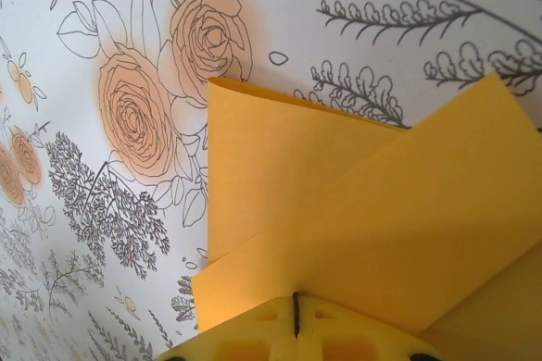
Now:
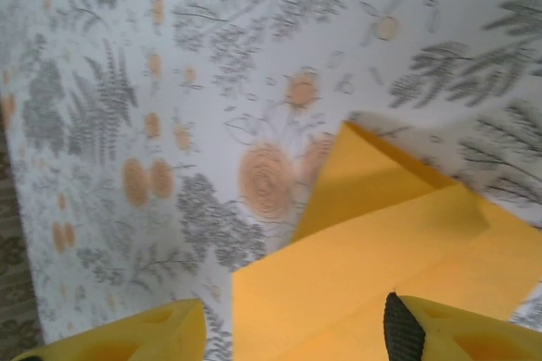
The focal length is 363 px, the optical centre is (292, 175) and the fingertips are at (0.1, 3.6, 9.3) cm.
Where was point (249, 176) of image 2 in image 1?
[112, 112]
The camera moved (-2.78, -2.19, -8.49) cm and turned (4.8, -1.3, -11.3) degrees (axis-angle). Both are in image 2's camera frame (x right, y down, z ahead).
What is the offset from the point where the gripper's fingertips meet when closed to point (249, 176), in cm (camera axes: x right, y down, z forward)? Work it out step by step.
Match in image 1: (112, 112)
Lens distortion: small
With the camera's turn undone = (112, 112) rotated by (-4.8, 1.3, 11.3) degrees = (137, 111)
Shift in x = 137 - 249 = -112 px
Pixels from centre = 137 - 292 = -155 px
Depth = (focal length * move right - pixels from centre * move ahead) / shift = (363 * (-2.78) - (-155) * (-8.49)) / (-112) = (-1009.14 - 1315.95) / (-112) = -2325.09 / (-112) = 20.8 cm
Right of the camera = (x - centre x) * depth / focal length = (249 - 292) * 20.8 / 363 = -2.5 cm
Down from the camera = (y - centre y) * depth / focal length = (176 - 175) * 20.8 / 363 = 0.1 cm
Offset = (right, down, depth) - fingertips = (-2.5, 0.1, 20.8) - (0.1, 3.6, 9.3) = (-2.6, -3.5, 11.5) cm
Is that point where the fingertips would close? no
